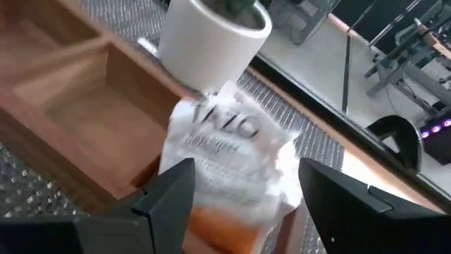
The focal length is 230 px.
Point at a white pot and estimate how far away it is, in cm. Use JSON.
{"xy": [208, 46], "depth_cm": 19.6}
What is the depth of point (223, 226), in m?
0.113
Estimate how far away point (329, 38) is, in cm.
358.1
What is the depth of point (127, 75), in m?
0.160
